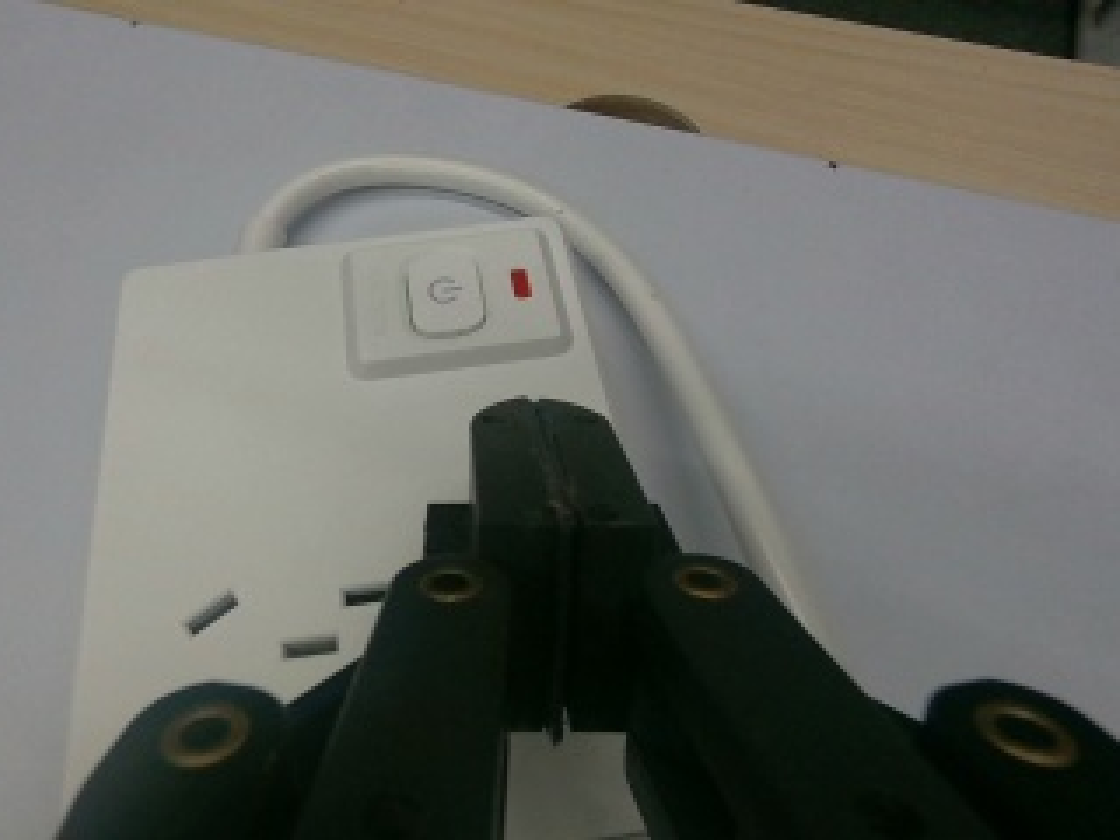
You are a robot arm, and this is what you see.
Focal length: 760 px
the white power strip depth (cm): 13
